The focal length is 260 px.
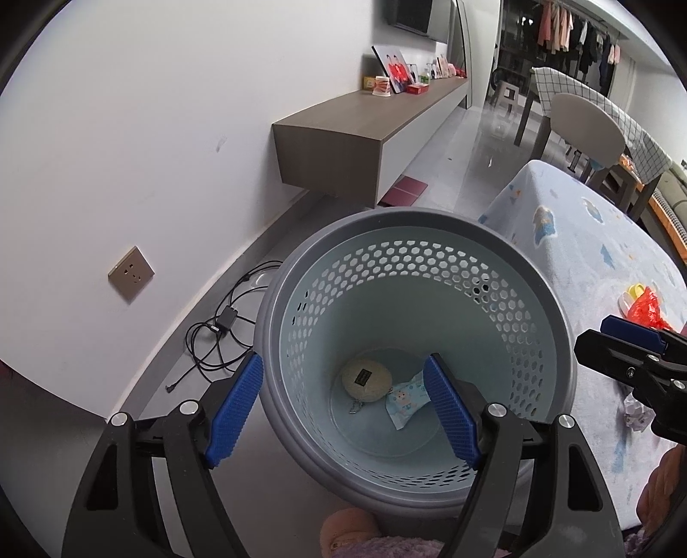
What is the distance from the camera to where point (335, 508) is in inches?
15.94

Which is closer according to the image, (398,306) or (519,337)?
(519,337)

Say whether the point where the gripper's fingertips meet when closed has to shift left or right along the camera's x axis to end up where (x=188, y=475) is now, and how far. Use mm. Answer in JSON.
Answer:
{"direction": "left", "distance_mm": 38}

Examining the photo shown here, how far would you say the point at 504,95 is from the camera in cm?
247.8

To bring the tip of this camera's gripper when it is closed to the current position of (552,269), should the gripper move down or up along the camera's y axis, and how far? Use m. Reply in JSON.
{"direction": "up", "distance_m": 0.056}

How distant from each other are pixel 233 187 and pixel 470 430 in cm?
68.7

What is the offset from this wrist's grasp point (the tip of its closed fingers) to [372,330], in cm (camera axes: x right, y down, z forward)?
(3.9, 2.5, 23.3)

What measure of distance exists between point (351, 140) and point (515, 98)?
151.39 inches

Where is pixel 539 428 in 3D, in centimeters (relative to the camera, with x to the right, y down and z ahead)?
(6.8, 4.9, 6.2)

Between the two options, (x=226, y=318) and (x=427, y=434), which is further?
(x=226, y=318)

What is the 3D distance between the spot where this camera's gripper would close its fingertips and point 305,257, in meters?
0.107

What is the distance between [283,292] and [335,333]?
141 millimetres

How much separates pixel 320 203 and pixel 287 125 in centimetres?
41.5

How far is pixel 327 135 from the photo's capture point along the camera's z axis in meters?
0.569

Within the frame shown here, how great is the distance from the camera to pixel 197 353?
24.53 inches

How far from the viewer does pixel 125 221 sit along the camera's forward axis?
36.3 cm

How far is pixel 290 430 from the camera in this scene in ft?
0.432

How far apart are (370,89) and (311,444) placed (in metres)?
1.179

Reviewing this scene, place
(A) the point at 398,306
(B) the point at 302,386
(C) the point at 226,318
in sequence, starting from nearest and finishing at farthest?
(B) the point at 302,386, (A) the point at 398,306, (C) the point at 226,318

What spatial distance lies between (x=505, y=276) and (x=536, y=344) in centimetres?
7.8

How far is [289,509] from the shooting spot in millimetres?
401

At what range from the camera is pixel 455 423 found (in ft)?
0.250

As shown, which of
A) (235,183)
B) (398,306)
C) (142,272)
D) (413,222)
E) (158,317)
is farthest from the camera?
(235,183)

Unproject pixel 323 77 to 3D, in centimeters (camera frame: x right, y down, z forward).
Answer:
(-6.7, -69.5, 66.8)

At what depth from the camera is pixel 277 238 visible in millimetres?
854

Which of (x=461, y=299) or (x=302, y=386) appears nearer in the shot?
(x=302, y=386)

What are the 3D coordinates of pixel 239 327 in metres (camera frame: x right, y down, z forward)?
(-0.285, 0.110, 0.676)
